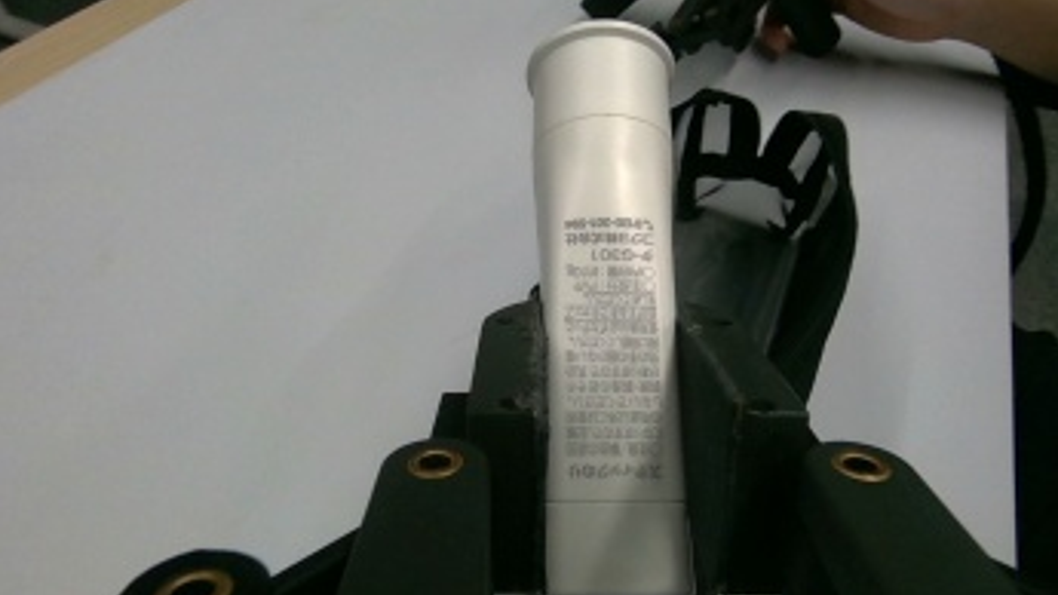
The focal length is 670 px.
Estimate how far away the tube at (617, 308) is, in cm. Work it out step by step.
True size ≈ 1.9 cm
Endpoints: (543, 311), (675, 307)
Size in pixels = √((675 - 543)² + (311 - 307)²) = 132 px
Distance = focal length × true size / size in pixels = 670 × 1.9 / 132 = 9.6 cm
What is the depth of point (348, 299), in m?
0.278
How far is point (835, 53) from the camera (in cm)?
41.5
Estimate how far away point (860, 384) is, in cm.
25.3
